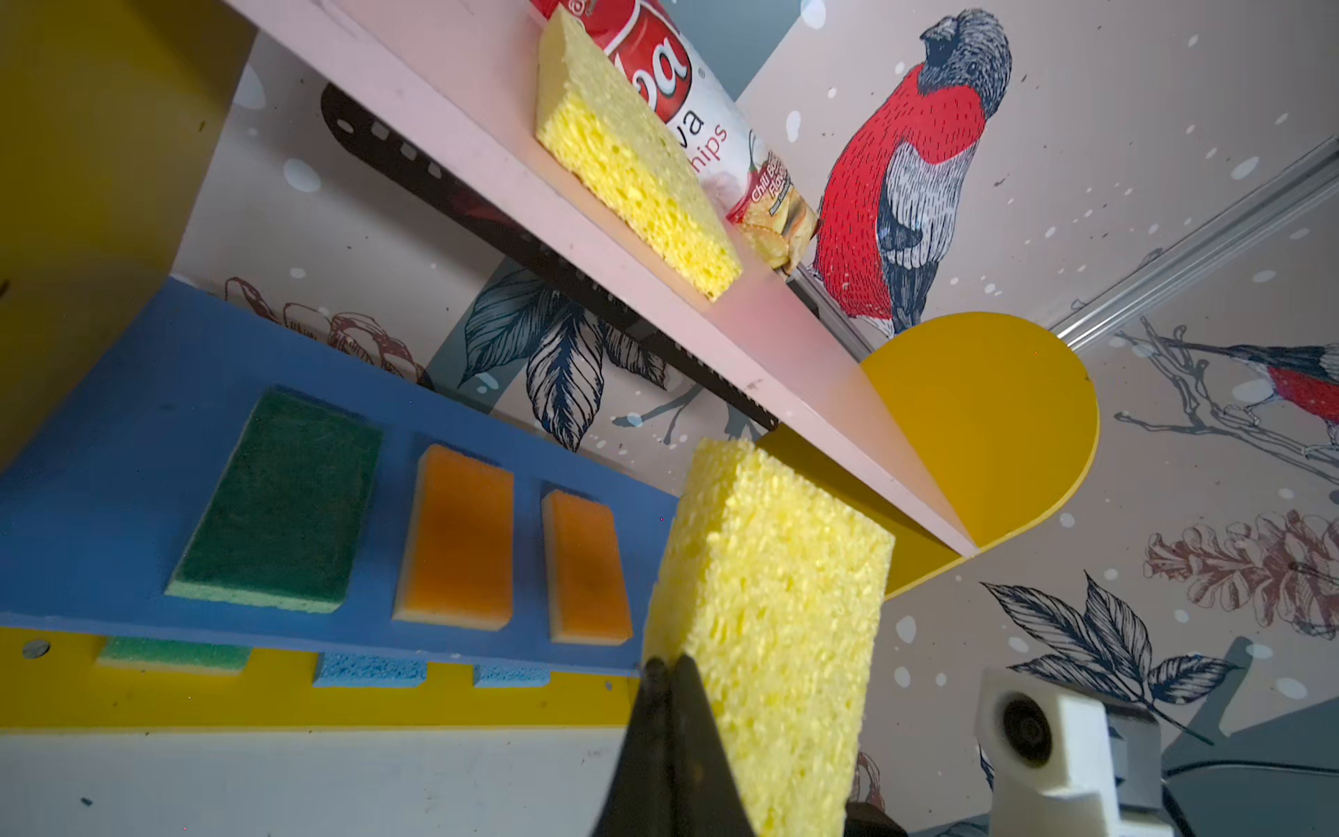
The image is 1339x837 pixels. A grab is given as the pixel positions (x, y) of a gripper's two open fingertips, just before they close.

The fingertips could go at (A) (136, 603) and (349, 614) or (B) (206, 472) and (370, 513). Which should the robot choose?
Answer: B

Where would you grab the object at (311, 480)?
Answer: [[193, 476], [375, 520]]

